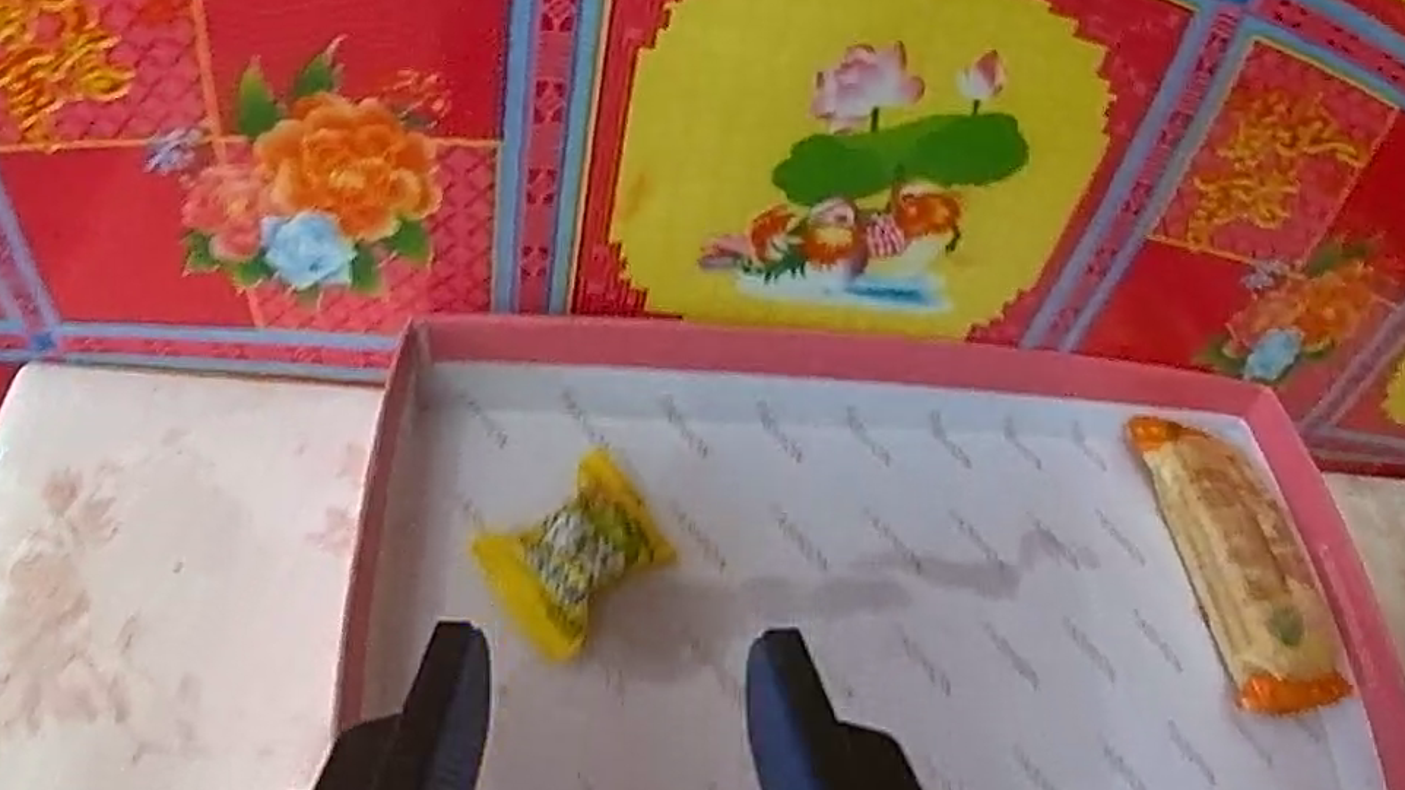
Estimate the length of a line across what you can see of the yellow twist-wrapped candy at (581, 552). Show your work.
Real span ≈ 4.2 cm
Edge pixels: (502, 611), (646, 506)
Apparent span = √((646 - 502)² + (611 - 506)²) = 178 px
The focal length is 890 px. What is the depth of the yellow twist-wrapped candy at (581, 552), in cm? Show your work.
Distance = focal length × real span / apparent span = 890 × 4.2 / 178 = 21.0 cm
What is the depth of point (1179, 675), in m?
0.210
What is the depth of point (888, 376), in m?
0.241
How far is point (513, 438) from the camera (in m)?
0.233
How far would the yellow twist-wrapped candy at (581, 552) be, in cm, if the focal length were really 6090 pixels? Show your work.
Distance = focal length × real span / apparent span = 6090 × 4.2 / 178 = 143.7 cm
